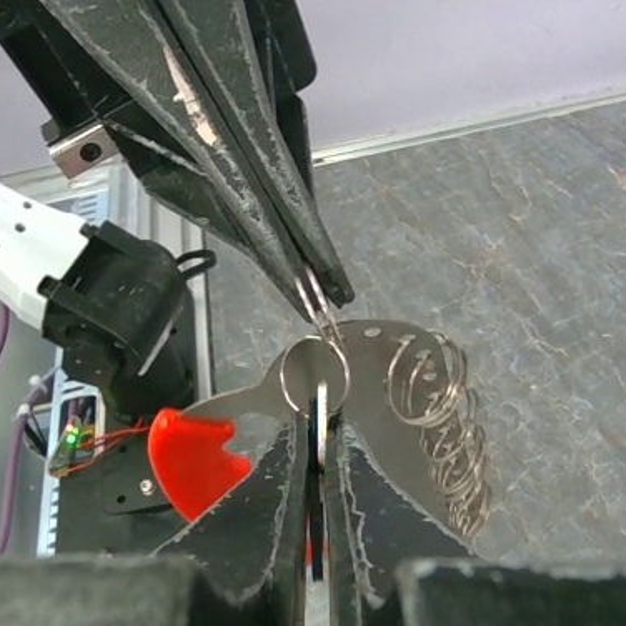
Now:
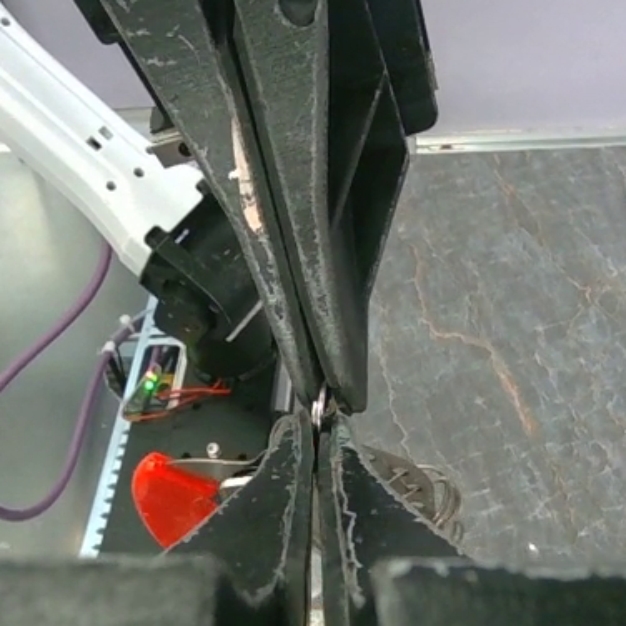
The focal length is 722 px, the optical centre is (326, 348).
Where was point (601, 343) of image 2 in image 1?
[494, 312]
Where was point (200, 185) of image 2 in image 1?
[84, 228]
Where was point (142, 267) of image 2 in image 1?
[41, 319]
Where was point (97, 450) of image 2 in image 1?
[29, 514]
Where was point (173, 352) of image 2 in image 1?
[90, 402]
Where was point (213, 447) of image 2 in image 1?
[147, 483]
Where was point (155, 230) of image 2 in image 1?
[47, 280]
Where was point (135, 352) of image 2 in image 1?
[51, 409]
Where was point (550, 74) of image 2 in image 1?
[400, 78]
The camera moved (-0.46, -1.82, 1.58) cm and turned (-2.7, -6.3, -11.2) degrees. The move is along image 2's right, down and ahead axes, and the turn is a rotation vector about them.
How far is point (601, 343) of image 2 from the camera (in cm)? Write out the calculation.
Same point in image 1: (494, 312)
Lens distortion: small
Without the rotation = (494, 312) rotated by (2.7, 6.3, 11.2) degrees = (588, 319)
Disparity in y = 319 - 343 = -24 px
Pixels from centre = 319 - 348 = -29 px
Depth = (focal length * move down - pixels from centre * move ahead) / disparity = (722 * (-1.82) - (-29) * 1.58) / (-24) = (-1314.04 - (-45.82)) / (-24) = -1268.22 / (-24) = 52.8 cm
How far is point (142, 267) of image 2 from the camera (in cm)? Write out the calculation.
Same point in image 1: (41, 319)
Lens distortion: small
Without the rotation = (41, 319) rotated by (2.7, 6.3, 11.2) degrees = (142, 241)
Disparity in y = 241 - 267 = -26 px
Pixels from centre = 241 - 348 = -107 px
Depth = (focal length * move down - pixels from centre * move ahead) / disparity = (722 * (-1.82) - (-107) * 1.58) / (-26) = (-1314.04 - (-169.06)) / (-26) = -1144.98 / (-26) = 44.0 cm
